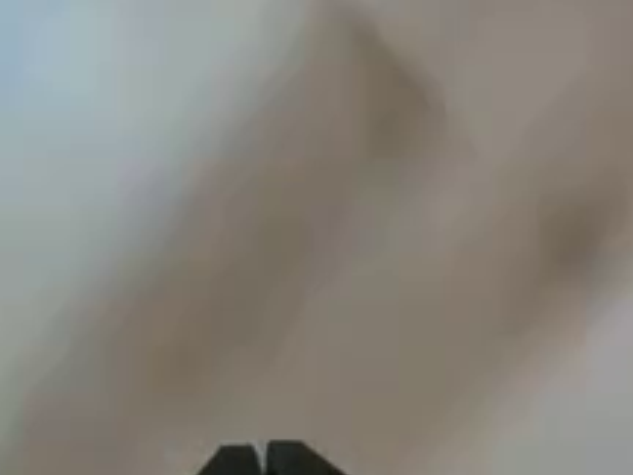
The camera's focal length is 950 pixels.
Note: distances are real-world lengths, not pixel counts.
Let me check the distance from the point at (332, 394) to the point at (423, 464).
24 millimeters
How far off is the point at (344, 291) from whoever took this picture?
191 millimeters
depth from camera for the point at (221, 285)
187 millimeters
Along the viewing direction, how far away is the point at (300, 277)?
190 millimeters
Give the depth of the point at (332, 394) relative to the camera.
192 millimeters
